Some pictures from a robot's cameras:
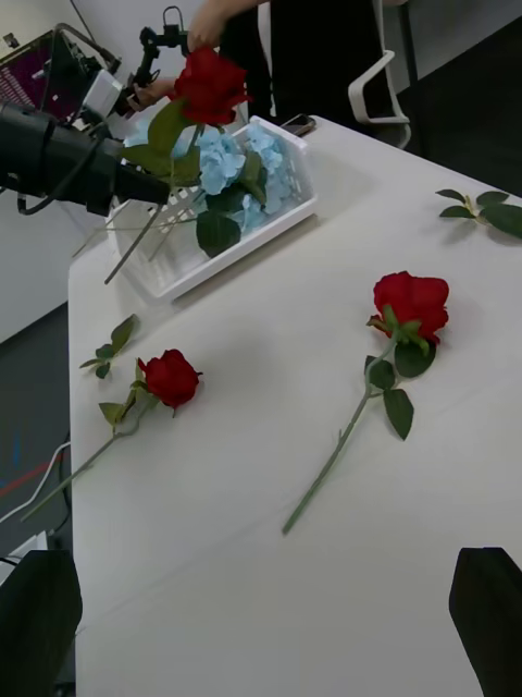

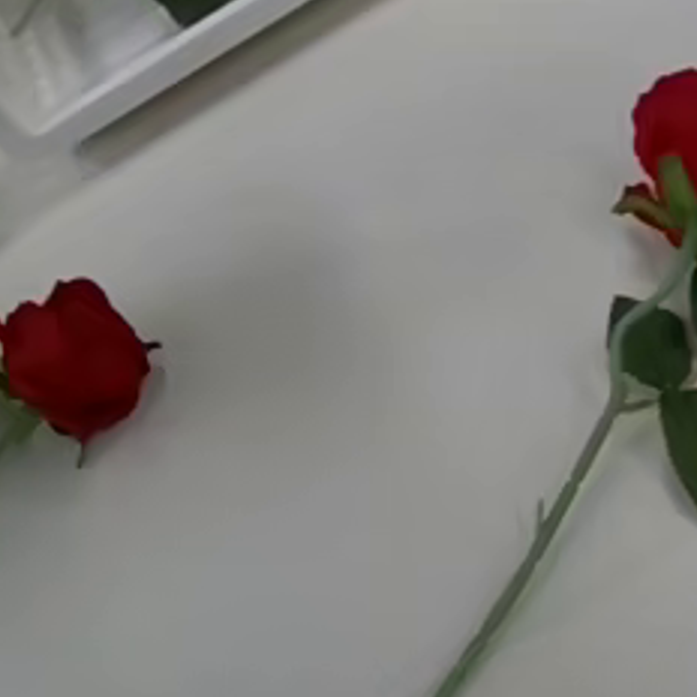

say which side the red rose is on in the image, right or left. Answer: Left.
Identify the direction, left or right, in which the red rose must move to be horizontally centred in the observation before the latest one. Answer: Right.
